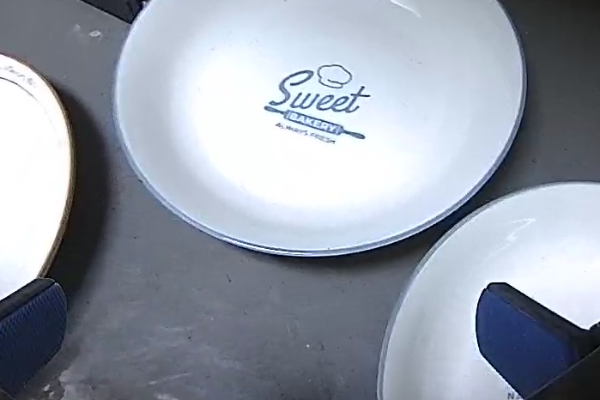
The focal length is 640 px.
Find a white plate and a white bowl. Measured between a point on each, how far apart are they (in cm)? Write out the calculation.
White plate: at (390, 55), depth ≈ 32.3 cm
White bowl: at (596, 252), depth ≈ 24.4 cm
Offset across the image ≈ 12.1 cm
Depth offset = 32.3 - 24.4 = 7.9 cm
Distance = √(offset across the image² + depth offset²) = √(12.1² + 7.9²) = 14.5 cm
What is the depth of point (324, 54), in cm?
33.1
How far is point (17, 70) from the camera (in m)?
0.328
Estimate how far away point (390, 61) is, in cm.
32.2
